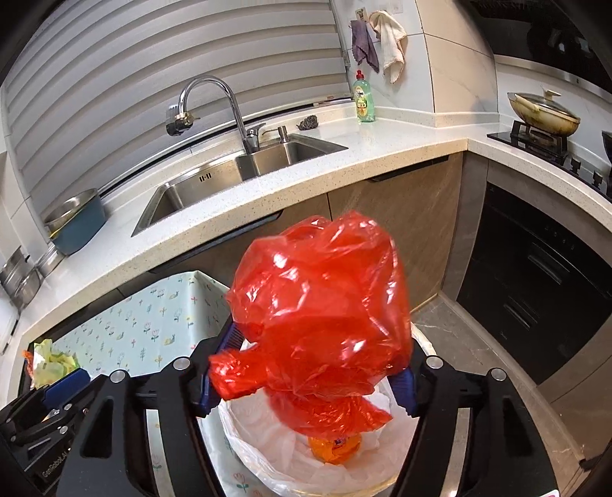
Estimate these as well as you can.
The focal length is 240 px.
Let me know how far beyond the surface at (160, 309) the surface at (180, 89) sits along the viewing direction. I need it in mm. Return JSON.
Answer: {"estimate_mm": 318}
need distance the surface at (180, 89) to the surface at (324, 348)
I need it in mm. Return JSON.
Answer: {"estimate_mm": 1029}
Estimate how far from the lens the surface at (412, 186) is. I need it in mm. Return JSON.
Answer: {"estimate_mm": 568}
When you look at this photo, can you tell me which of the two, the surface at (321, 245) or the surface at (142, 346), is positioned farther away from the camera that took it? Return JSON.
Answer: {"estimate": "surface at (142, 346)"}
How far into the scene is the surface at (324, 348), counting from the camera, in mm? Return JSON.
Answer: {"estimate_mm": 68}
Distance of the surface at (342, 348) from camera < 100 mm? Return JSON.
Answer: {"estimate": true}
